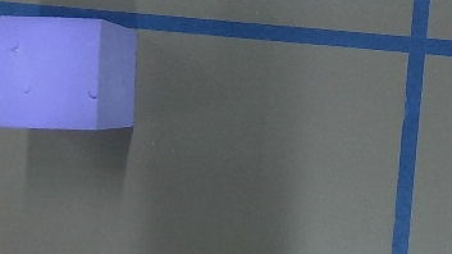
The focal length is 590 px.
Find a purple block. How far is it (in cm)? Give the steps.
Pixel: (60, 72)
Endpoints: (59, 129), (63, 19)
Size in pixels = √((63 − 59)² + (129 − 19)²) = 110 px
Real size ≈ 5.9 cm
Distance from the camera = focal length × real size / size in pixels = 590 × 5.9 / 110 = 31.6 cm
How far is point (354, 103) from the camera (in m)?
0.373
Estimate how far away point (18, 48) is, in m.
0.320
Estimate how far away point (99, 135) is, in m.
0.376
